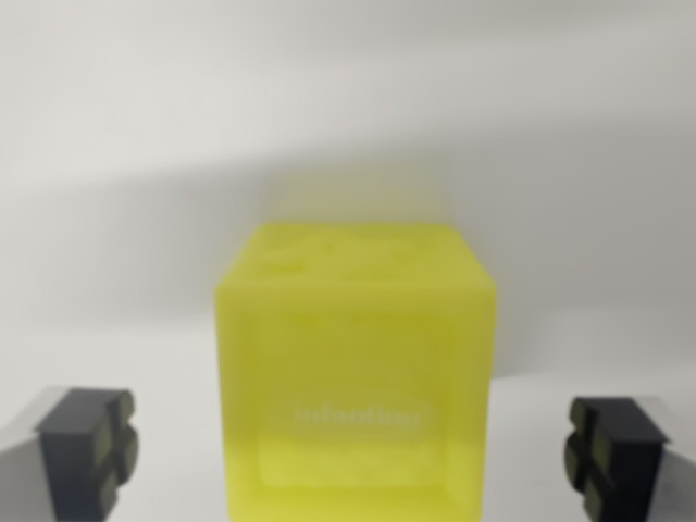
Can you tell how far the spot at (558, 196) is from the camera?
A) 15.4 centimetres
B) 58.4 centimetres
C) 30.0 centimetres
A

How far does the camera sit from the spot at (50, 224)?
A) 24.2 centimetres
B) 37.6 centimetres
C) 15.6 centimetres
C

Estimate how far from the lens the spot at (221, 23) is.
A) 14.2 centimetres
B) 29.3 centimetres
A

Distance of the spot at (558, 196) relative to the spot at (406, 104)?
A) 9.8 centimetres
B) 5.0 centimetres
B

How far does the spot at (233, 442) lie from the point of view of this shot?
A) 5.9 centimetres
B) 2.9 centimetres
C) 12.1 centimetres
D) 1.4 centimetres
C

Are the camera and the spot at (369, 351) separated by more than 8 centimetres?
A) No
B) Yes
B

